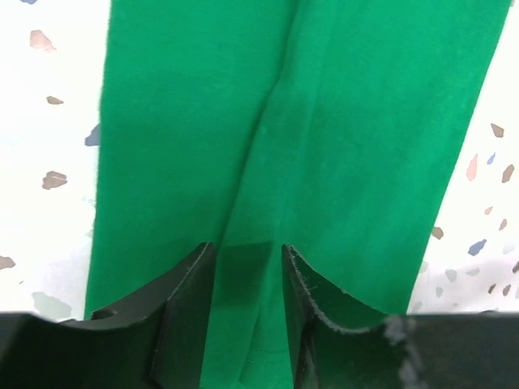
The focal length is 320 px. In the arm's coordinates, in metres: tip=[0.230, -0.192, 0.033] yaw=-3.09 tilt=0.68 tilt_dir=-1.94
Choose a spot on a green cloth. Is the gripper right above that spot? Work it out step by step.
Green cloth: pixel (303, 123)
Spot straight below the gripper: (239, 238)
Error right in the image ≈ 0.035 m
Error up in the image ≈ 0.057 m
Image right, in the arm's axes = (cos(yaw), sin(yaw)) = (cos(-3.09), sin(-3.09)) = (-0.999, -0.052)
Image up, in the arm's axes = (-sin(yaw), cos(yaw)) = (0.052, -0.999)
Move = error right · image right + error up · image up = 0.035 · (-0.999, -0.052) + 0.057 · (0.052, -0.999) = (-0.032, -0.059) m
New position = tip + move = (0.230, -0.192) + (-0.032, -0.059) = (0.198, -0.251) m
Distance to move = √((-0.032)² + (-0.059)²) = 0.067 m
Lined up (within 0.02 m)? 0.067 ≥ 0.02, so no
